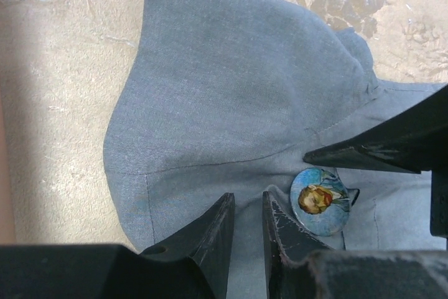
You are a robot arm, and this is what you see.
From fingertips to the grey garment at [254, 87], what's the distance? (in centimetres) Reply in plain English. Answer: The straight-line distance between the gripper tips and the grey garment at [254, 87] is 6.3 cm.
